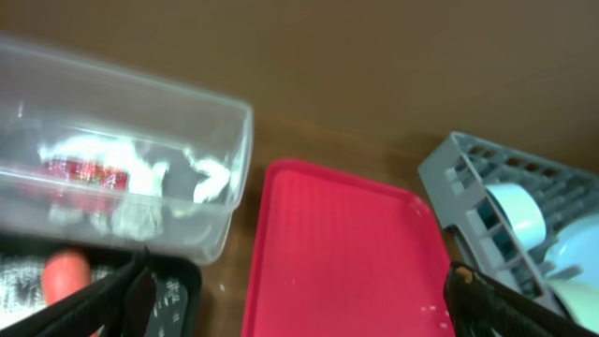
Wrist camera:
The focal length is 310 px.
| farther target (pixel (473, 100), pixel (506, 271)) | pixel (473, 100) |
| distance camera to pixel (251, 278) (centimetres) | 34.7 |
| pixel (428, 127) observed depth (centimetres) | 63.9 |
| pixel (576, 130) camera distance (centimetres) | 64.6 |
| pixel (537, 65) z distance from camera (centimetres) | 54.2 |
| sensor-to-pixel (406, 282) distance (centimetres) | 42.2 |
